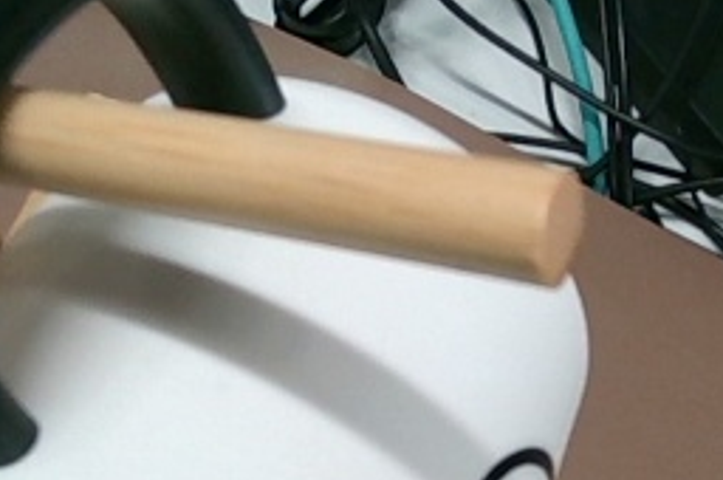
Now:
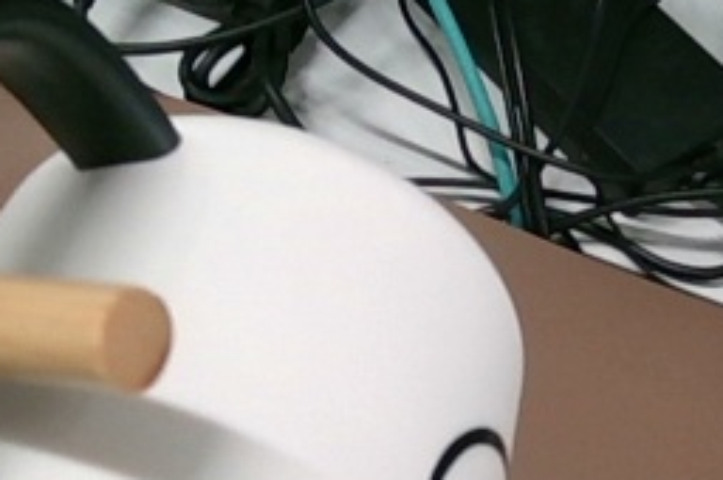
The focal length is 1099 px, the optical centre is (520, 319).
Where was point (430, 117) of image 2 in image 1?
[522, 71]
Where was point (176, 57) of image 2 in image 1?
out of view
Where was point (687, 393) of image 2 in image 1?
out of view
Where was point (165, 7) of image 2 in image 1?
out of view
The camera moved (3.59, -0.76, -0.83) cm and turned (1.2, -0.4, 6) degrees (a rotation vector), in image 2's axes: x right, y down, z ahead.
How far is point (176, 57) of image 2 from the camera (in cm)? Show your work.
Match in image 1: out of view, so can't triangulate
Depth by eye ≈ 53.3 cm
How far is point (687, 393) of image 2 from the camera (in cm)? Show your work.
Match in image 1: out of view, so can't triangulate
Depth by eye ≈ 47.7 cm
